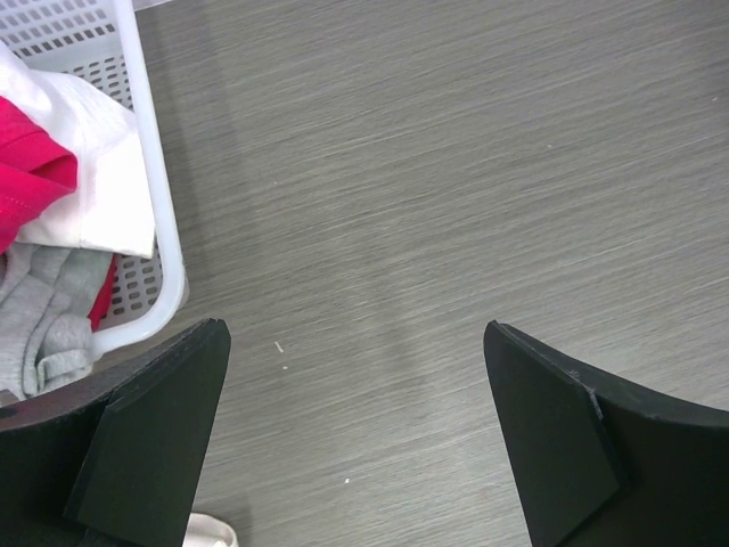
With respect to the gripper tips, the lateral displacement of the cloth at pixel [107, 215] is 0.18 metres to the left.
From the lens, the cloth at pixel [107, 215] is about 0.32 metres away.
